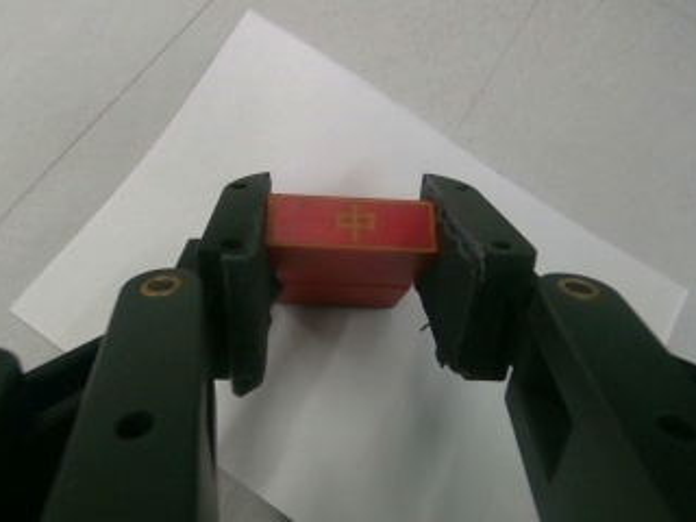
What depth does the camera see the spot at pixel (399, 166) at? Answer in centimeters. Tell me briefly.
Maybe 14.2 centimetres.
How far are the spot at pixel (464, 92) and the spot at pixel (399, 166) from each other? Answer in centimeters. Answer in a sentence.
My estimate is 3.6 centimetres.
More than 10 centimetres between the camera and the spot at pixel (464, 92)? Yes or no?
Yes.
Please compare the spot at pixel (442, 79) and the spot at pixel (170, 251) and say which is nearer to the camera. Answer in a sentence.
That would be the spot at pixel (170, 251).
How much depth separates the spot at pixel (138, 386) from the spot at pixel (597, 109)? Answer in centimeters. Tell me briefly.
Approximately 10.4 centimetres.
